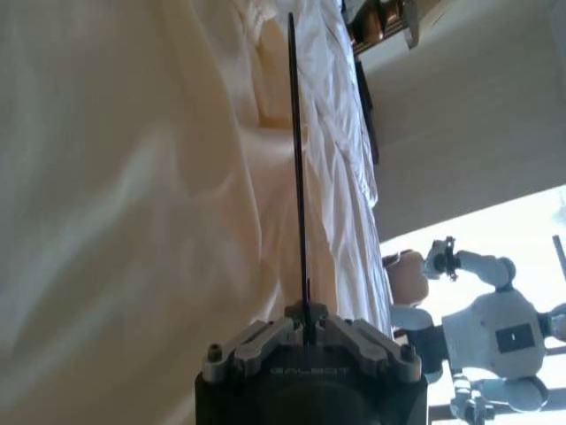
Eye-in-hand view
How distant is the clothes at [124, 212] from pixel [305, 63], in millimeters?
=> ~476 mm
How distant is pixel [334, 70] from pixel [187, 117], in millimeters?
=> ~591 mm
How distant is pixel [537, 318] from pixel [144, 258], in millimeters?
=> ~1693 mm
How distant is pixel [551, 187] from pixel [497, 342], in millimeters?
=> ~2094 mm
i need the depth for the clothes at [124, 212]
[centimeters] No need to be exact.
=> ~16 cm
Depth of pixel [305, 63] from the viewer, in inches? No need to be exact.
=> ~22 in
